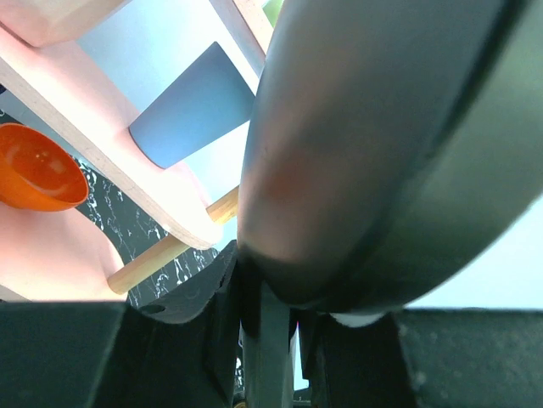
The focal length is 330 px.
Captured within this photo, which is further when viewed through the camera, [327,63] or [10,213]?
[10,213]

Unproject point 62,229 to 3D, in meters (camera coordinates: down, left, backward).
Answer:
(0.028, 0.271, -0.422)

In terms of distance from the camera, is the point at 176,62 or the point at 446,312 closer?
the point at 446,312

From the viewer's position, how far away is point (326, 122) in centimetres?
6.4

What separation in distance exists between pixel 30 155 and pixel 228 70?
0.858ft

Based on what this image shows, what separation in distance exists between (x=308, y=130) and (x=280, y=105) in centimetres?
1.7

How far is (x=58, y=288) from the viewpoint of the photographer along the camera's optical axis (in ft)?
1.187

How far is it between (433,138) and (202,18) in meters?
0.593

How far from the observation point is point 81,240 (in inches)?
17.30

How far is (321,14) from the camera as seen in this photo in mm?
68

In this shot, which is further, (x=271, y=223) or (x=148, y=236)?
(x=148, y=236)

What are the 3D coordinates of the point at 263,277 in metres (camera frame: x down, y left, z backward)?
(0.019, 0.003, -0.092)

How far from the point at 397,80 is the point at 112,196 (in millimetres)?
683

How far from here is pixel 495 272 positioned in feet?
2.807

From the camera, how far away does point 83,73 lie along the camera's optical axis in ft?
1.087

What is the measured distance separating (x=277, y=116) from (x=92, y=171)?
2.165 ft

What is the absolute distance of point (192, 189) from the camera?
1.382ft

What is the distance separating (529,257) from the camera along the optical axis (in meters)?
0.845

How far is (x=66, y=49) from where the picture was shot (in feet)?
1.079

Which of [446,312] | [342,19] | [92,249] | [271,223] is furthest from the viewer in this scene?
[92,249]

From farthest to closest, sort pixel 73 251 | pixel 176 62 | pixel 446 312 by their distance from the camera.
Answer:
pixel 176 62 > pixel 73 251 > pixel 446 312

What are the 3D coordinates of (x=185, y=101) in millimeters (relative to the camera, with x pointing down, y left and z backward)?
(-105, 87, -330)
